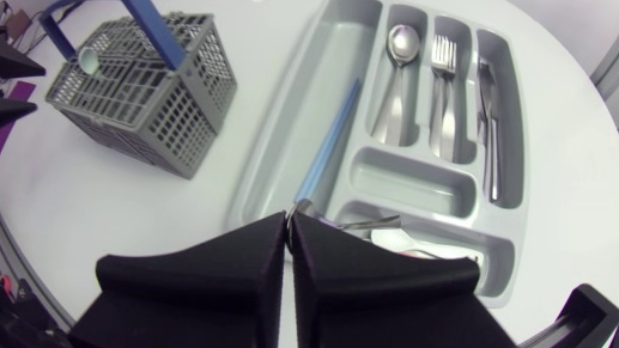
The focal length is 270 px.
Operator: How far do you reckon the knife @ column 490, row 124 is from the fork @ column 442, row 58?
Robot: 11.5 centimetres.
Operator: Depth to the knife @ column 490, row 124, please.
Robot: 28.5 centimetres.
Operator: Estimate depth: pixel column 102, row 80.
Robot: 21.2 centimetres.
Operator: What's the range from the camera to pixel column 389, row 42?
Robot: 32.8 centimetres.
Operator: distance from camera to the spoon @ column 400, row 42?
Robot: 32.5 centimetres.
